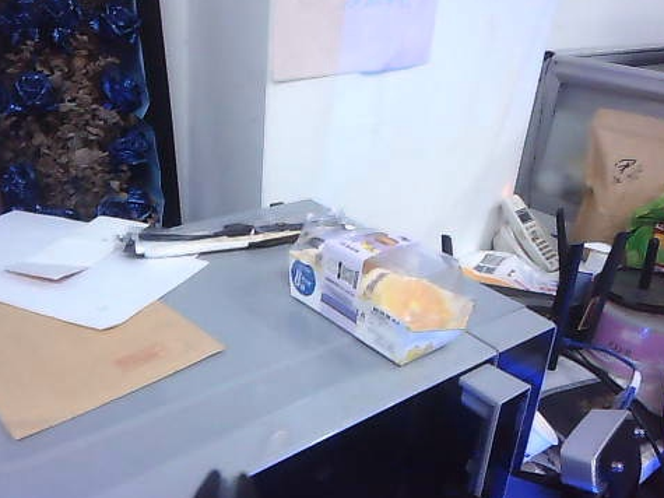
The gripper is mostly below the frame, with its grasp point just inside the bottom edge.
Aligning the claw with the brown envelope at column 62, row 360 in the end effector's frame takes 14.2 cm left and 19.7 cm down.
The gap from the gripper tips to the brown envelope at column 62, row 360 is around 35.2 cm.
